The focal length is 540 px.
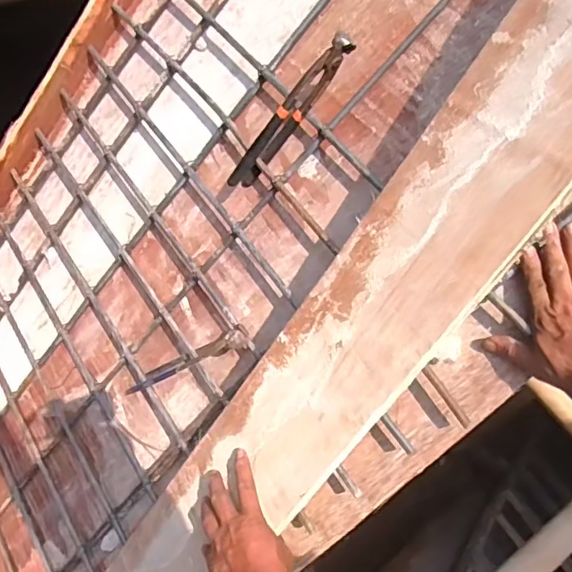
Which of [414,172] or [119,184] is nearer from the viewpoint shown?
[414,172]

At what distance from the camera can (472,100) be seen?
0.49 m

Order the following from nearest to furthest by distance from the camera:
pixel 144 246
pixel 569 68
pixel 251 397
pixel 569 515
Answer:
1. pixel 569 68
2. pixel 251 397
3. pixel 144 246
4. pixel 569 515

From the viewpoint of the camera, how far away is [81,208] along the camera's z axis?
3.003 ft

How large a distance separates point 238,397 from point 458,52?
47.0 cm

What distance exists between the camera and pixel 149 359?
2.646ft

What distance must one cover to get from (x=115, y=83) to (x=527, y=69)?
0.64 metres

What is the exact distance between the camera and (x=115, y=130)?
0.87 meters

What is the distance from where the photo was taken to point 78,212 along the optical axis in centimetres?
92.2

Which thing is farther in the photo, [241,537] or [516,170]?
[241,537]

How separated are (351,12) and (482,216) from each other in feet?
1.22

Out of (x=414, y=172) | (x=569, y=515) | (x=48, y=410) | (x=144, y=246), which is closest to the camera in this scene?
(x=414, y=172)

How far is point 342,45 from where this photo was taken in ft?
1.96

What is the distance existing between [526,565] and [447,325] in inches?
47.76

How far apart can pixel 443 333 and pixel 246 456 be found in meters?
0.27

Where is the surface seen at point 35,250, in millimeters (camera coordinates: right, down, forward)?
(-448, -63, 967)

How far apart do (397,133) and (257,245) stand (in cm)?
22.7

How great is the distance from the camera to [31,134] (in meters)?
0.96

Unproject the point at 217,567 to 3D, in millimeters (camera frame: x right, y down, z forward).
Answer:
(-68, 281, 541)

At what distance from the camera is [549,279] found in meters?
0.53

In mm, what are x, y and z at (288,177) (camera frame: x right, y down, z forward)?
(4, -141, 705)

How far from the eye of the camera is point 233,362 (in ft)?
2.44

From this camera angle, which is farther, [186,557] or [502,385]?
[186,557]
